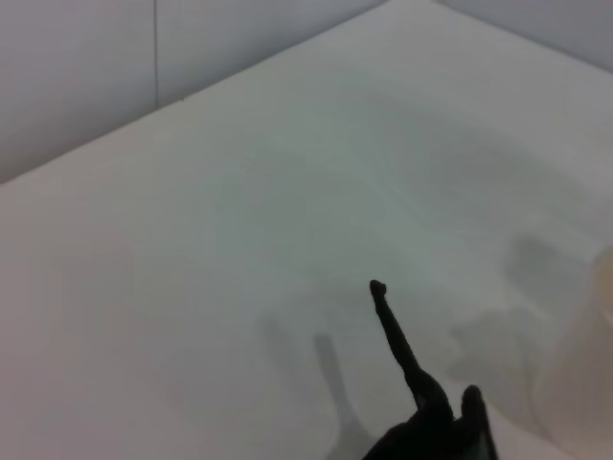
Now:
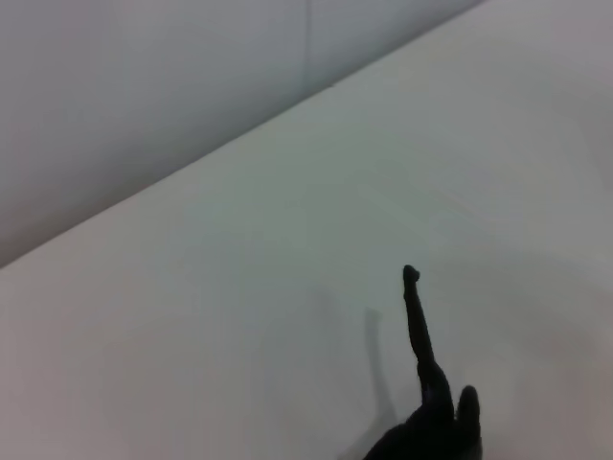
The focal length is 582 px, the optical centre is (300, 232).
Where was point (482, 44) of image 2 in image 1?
[336, 68]
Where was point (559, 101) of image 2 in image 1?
[405, 120]
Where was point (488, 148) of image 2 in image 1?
[344, 160]
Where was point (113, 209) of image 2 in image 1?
out of view
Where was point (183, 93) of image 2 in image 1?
[34, 95]
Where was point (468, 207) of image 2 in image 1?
[327, 212]
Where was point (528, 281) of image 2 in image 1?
[381, 277]
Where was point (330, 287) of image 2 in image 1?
[194, 289]
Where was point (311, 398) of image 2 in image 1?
[174, 398]
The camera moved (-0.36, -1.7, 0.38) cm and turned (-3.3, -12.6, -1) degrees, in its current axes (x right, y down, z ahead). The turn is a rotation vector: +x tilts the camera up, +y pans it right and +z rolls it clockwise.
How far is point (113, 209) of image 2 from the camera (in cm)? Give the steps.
Match in image 1: out of view, so can't triangulate
Depth ≈ 32.8 cm
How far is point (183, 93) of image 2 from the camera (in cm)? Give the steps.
Match in image 1: (34, 95)
Lens distortion: small
Without the rotation = (34, 95) rotated by (3.3, 12.6, 1) degrees = (177, 67)
Shift in y = 67 − 93 = -26 px
Pixels from centre = 67 − 232 = -165 px
Depth = (focal length × move down − pixels from centre × move ahead) / shift = (582 × (-1.7) − (-165) × 0.38) / (-26) = (-989.4 − (-62.7)) / (-26) = -926.7 / (-26) = 35.6 cm
